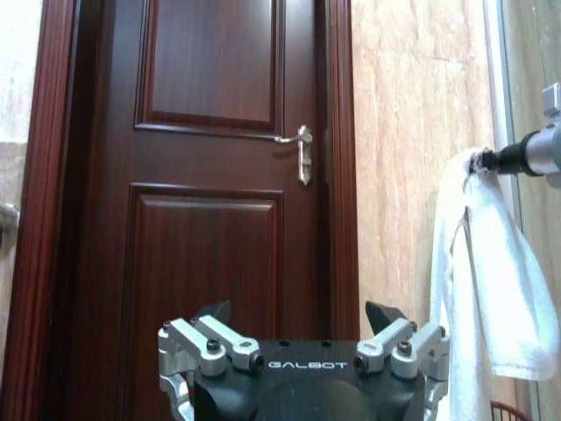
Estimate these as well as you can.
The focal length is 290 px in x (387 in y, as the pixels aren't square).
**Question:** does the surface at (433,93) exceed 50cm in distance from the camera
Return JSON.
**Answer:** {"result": true}

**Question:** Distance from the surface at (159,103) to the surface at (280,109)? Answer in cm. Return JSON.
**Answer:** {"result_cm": 37.2}

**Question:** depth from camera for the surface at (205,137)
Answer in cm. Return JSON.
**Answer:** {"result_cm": 87.4}

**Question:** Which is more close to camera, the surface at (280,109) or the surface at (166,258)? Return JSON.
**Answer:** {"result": "surface at (166,258)"}

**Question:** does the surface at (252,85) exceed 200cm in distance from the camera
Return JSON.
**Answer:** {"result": false}

